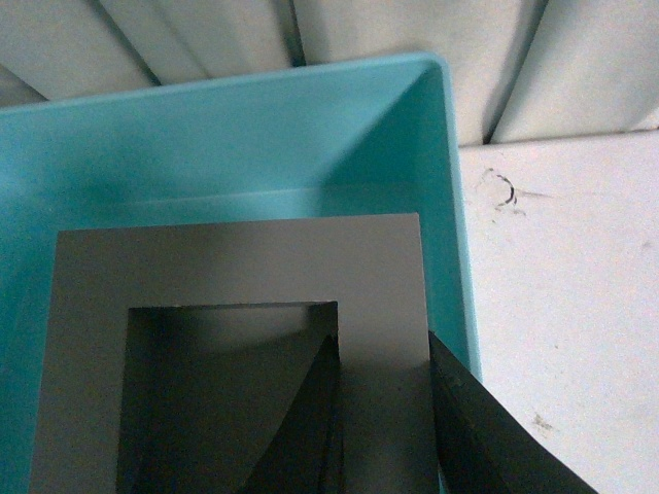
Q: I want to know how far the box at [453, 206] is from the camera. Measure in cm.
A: About 16.3 cm
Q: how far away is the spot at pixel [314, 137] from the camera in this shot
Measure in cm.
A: About 23.4 cm
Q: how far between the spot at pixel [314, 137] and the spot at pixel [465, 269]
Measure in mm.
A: About 125 mm
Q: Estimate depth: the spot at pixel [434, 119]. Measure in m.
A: About 0.197 m
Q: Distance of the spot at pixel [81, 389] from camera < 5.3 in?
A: Yes
